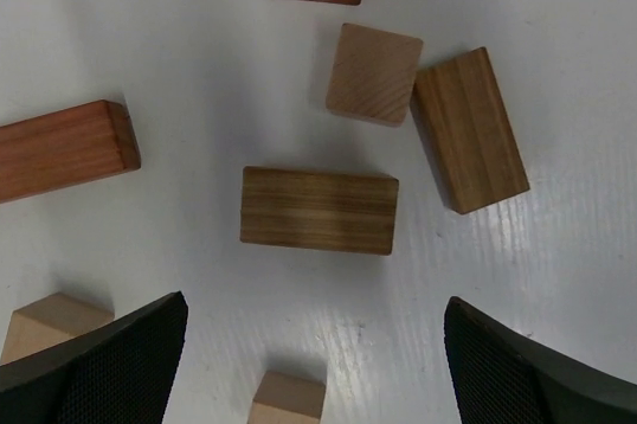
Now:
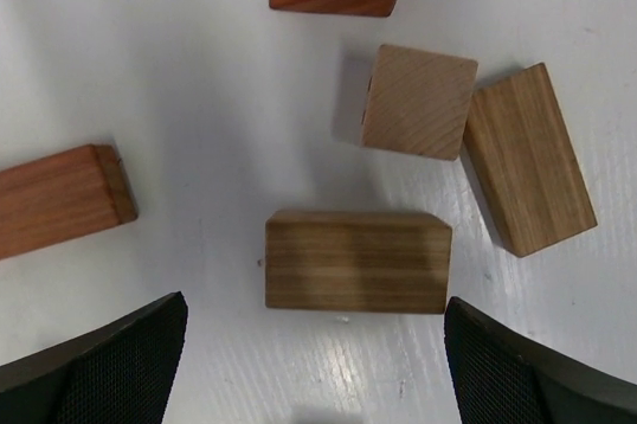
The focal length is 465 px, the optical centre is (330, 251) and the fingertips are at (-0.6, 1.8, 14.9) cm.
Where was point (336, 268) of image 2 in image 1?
[300, 210]
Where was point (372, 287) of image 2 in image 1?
[329, 228]
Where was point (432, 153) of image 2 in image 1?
[383, 116]
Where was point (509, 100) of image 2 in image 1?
[455, 77]
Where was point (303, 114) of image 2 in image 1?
[284, 82]
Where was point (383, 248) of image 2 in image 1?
[339, 194]
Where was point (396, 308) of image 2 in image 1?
[349, 247]
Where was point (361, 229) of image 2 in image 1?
[323, 178]
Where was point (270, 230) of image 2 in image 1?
[246, 174]
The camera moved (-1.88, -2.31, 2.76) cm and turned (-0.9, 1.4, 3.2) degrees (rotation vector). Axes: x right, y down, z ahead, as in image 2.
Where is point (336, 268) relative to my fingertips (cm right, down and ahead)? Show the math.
Same point in image 1: (300, 210)
Lens distortion: small
Without the rotation = (300, 210) rotated by (0.9, -1.4, -3.2) degrees = (286, 205)
Shift in y = 205 - 268 = -63 px
Pixels from centre = 205 - 251 = -46 px
Depth = (focal length * move down - pixels from centre * move ahead) / shift = (465 * (-2.31) - (-46) * 2.76) / (-63) = (-1074.15 - (-126.96)) / (-63) = -947.19 / (-63) = 15.0 cm
Right of the camera = (x - centre x) * depth / focal length = (336 - 330) * 15.0 / 465 = 0.2 cm
Down from the camera = (y - centre y) * depth / focal length = (268 - 251) * 15.0 / 465 = 0.5 cm
Offset = (right, down, depth) - fingertips = (0.2, 0.5, 15.0) - (-0.6, 1.8, 14.9) = (0.8, -1.3, 0.1) cm
Between the fingers? maybe
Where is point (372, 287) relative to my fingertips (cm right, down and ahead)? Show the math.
Same point in image 1: (329, 228)
Lens distortion: small
Without the rotation = (329, 228) rotated by (0.9, -1.4, -3.2) degrees = (316, 221)
Shift in y = 221 - 287 = -66 px
Pixels from centre = 221 - 251 = -30 px
Depth = (focal length * move down - pixels from centre * move ahead) / shift = (465 * (-2.31) - (-30) * 2.76) / (-66) = (-1074.15 - (-82.8)) / (-66) = -991.35 / (-66) = 15.0 cm
Right of the camera = (x - centre x) * depth / focal length = (372 - 330) * 15.0 / 465 = 1.4 cm
Down from the camera = (y - centre y) * depth / focal length = (287 - 251) * 15.0 / 465 = 1.2 cm
Offset = (right, down, depth) - fingertips = (1.4, 1.2, 15.0) - (-0.6, 1.8, 14.9) = (2.0, -0.6, 0.1) cm
Between the fingers? maybe
